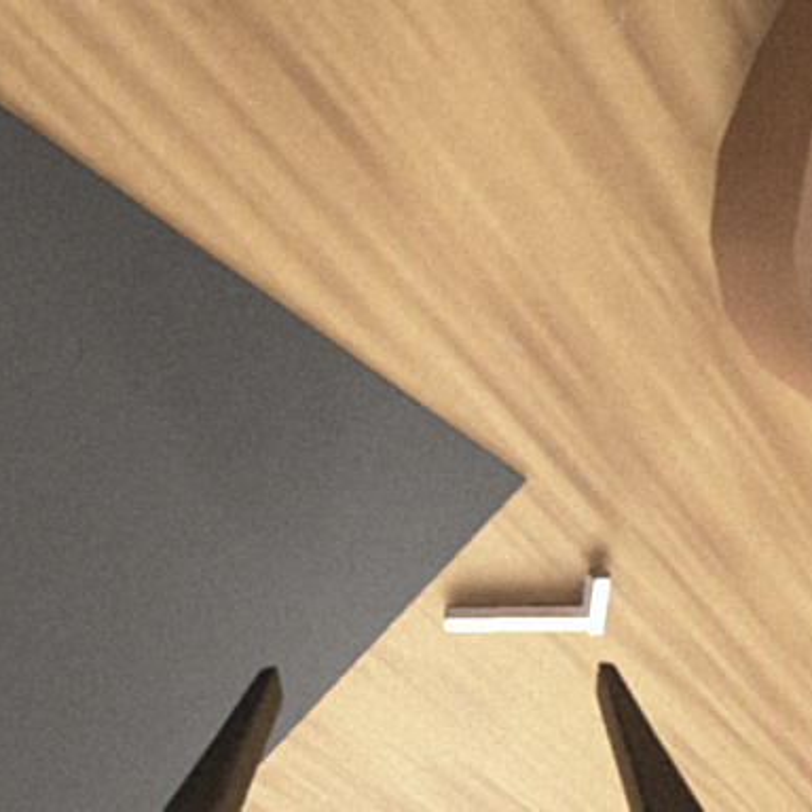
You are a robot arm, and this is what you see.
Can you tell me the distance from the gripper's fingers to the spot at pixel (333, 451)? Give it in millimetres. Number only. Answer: 52
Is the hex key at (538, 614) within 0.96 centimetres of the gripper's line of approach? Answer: no
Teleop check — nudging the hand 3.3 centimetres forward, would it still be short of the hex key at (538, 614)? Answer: no
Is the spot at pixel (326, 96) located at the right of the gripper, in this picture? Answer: no
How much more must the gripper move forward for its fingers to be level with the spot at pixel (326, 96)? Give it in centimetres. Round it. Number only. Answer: 2
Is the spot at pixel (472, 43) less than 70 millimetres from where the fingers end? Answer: no
